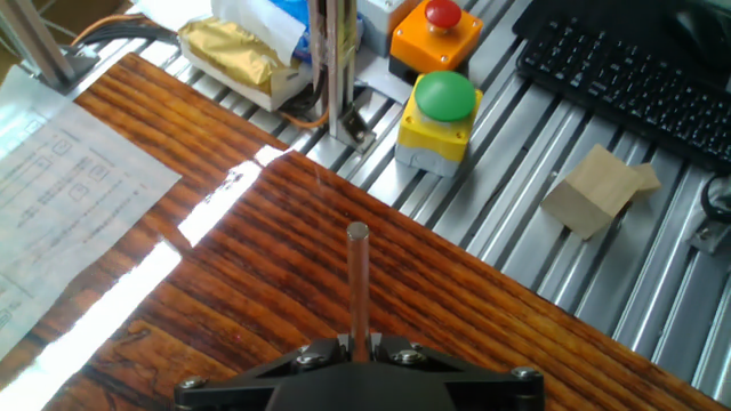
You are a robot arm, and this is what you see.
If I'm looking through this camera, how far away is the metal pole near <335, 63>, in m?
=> Roughly 0.472 m
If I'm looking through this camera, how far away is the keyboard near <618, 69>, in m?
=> Roughly 0.620 m
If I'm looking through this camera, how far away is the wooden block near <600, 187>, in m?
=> Roughly 0.499 m
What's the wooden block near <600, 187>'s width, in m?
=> Roughly 0.054 m
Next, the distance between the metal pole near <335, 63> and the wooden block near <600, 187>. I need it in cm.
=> Roughly 27.9 cm
